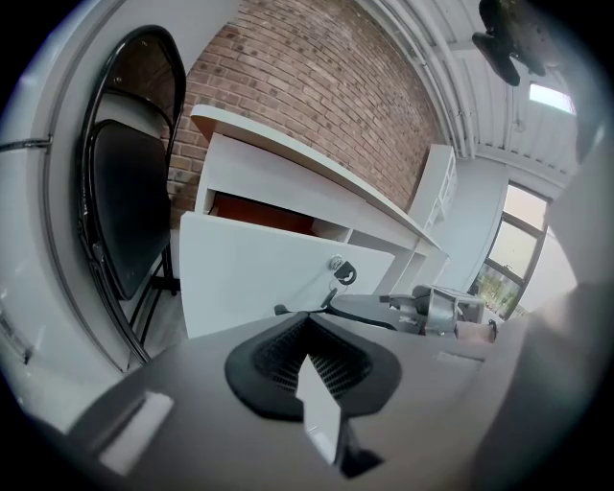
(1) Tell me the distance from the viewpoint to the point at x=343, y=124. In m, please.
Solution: 0.761 m
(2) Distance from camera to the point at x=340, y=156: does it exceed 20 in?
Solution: yes
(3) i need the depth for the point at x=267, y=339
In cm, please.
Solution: 6.8 cm
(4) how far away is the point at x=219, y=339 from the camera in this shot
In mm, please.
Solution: 63 mm
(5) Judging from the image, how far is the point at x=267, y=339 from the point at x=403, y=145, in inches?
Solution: 67.8 in
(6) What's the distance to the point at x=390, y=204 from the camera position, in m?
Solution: 0.283 m
